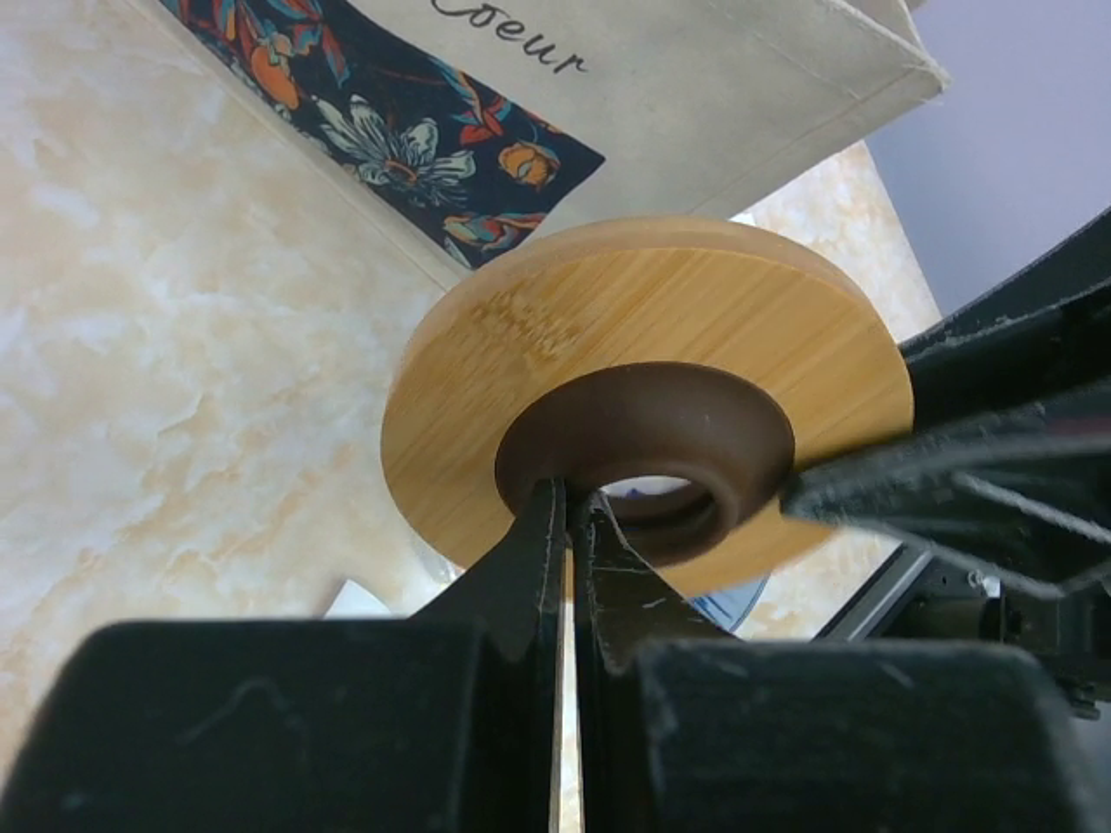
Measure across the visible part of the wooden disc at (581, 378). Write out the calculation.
Physical span ≈ 10.1 cm
Endpoints: (383, 438), (863, 295)
Span in pixels = sqrt((863 - 383)^2 + (438 - 295)^2) = 501 px
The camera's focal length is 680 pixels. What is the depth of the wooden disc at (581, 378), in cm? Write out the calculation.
Depth = focal length * physical span / span in pixels = 680 * 10.1 / 501 = 13.7 cm
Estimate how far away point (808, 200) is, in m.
0.59
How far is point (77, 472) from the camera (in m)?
0.28
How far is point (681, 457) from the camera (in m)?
0.14
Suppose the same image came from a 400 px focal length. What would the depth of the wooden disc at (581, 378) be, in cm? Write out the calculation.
Depth = focal length * physical span / span in pixels = 400 * 10.1 / 501 = 8.1 cm
